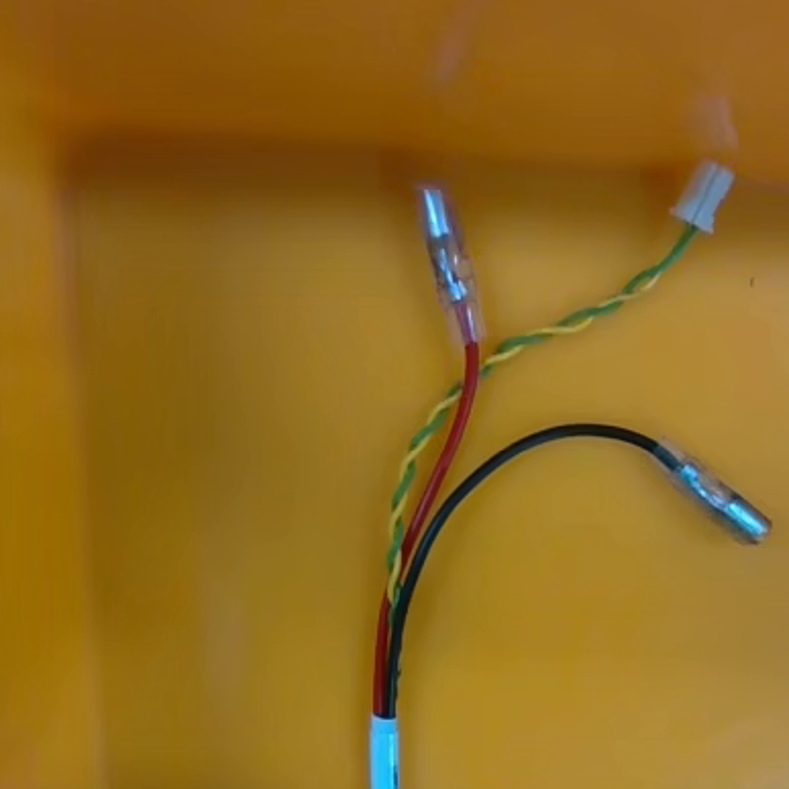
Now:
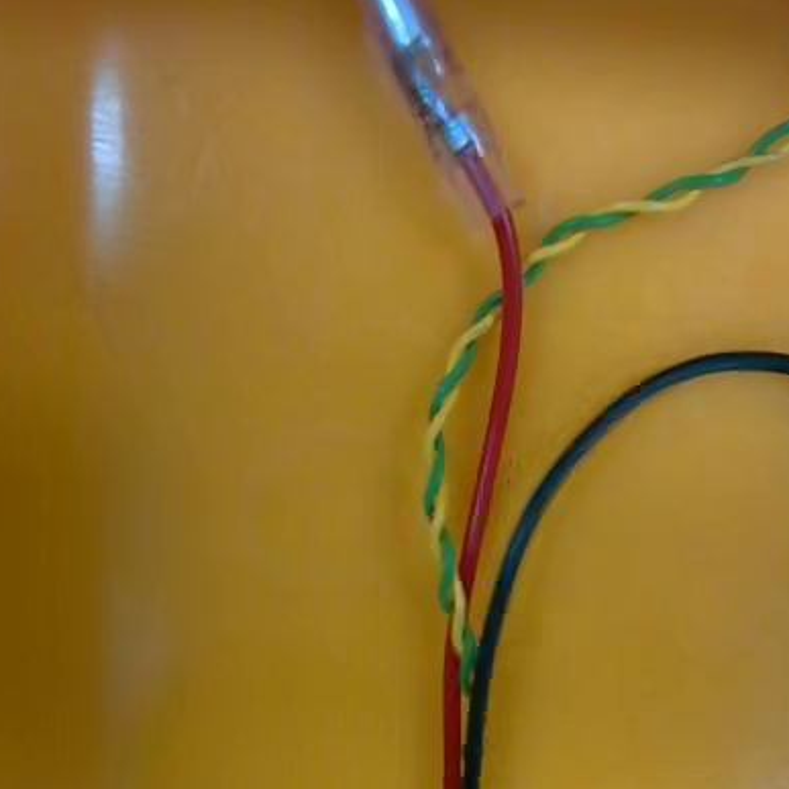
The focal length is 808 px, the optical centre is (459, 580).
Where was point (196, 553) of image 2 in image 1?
[273, 547]
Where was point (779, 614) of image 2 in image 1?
[659, 585]
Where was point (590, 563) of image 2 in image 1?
[530, 552]
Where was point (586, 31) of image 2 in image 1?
[518, 217]
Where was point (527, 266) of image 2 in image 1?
[483, 367]
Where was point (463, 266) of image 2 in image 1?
[444, 362]
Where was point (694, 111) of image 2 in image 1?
[588, 263]
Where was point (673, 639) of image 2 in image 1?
[588, 601]
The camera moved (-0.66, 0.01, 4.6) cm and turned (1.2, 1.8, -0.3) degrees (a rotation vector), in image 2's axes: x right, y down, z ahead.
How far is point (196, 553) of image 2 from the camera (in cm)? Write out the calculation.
In image 1: (273, 547)
Lens distortion: small
With the camera's turn undone = (273, 547) rotated by (-1.2, -1.8, 0.3) degrees = (246, 563)
Shift in x = 246 − 196 = 50 px
Pixels from centre = 246 − 459 = -213 px
Depth = (focal length × move right − pixels from centre × move ahead) ÷ shift = (808 × (-0.66) − (-213) × 4.6) ÷ 50 = (-533.28 − (-979.8)) ÷ 50 = 446.52 ÷ 50 = 8.9 cm
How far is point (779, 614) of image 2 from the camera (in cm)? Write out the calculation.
In image 1: (659, 585)
Lens distortion: small
With the camera's turn undone = (659, 585) rotated by (-1.2, -1.8, 0.3) degrees = (632, 603)
Shift in x = 632 − 779 = -147 px
Pixels from centre = 632 − 459 = 173 px
Depth = (focal length × move right − pixels from centre × move ahead) ÷ shift = (808 × (-0.66) − 173 × 4.6) ÷ (-147) = (-533.28 − 795.8) ÷ (-147) = -1329.08 ÷ (-147) = 9.0 cm
